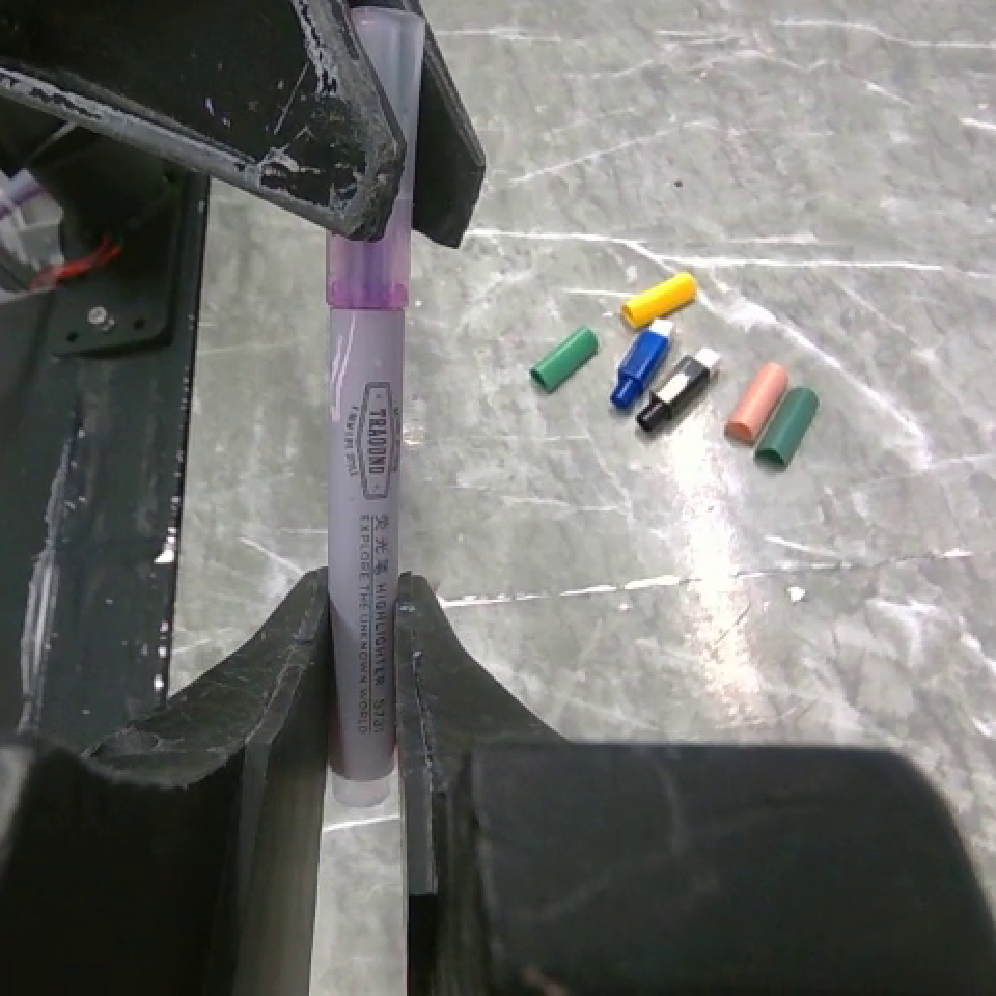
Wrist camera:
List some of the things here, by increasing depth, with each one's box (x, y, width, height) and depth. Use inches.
green marker cap: [755, 388, 65, 81], 12.4 in
orange marker cap: [726, 363, 63, 81], 12.4 in
blue marker cap: [610, 320, 62, 91], 13.1 in
yellow marker cap: [622, 272, 75, 56], 13.7 in
green marker cap: [529, 326, 71, 66], 13.8 in

